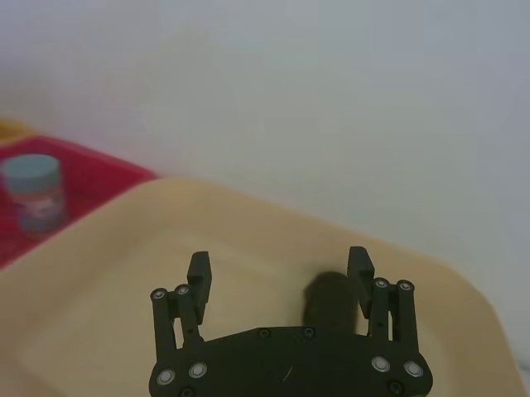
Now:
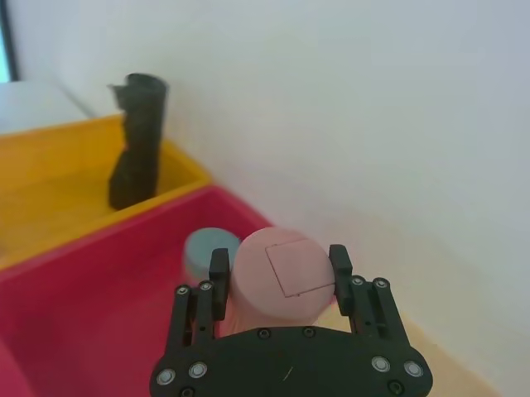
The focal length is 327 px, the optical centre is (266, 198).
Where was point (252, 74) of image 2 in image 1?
[30, 19]
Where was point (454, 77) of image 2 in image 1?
out of view
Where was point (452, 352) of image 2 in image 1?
[248, 191]
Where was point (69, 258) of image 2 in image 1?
out of view
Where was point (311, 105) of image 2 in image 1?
[83, 30]
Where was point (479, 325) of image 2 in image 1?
[251, 159]
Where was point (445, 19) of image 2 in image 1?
out of view
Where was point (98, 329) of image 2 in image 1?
out of view
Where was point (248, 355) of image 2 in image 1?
on the gripper
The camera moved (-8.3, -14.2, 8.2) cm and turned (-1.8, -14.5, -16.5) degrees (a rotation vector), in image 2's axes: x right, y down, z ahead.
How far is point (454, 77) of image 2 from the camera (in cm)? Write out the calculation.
Match in image 1: out of view, so can't triangulate
Depth ≈ 20.4 cm
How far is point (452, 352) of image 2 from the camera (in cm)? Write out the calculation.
Match in image 1: (248, 191)
Lens distortion: small
Without the rotation = (248, 191) rotated by (1.8, 14.5, 16.5) degrees = (335, 188)
Disparity in y = 188 − 352 = -164 px
Pixels from centre = 188 − 198 = -10 px
Depth = (focal length × move down − pixels from centre × move ahead) / disparity = (327 × (-14.2) − (-10) × 8.2) / (-164) = (-4643.4 − (-82)) / (-164) = -4561.4 / (-164) = 27.8 cm
